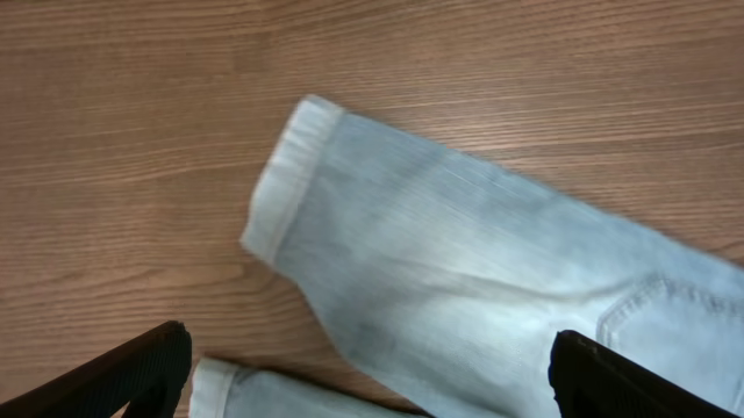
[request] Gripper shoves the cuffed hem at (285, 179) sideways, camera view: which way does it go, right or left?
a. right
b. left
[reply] b
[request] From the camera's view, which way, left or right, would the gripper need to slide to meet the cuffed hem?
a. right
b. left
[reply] b
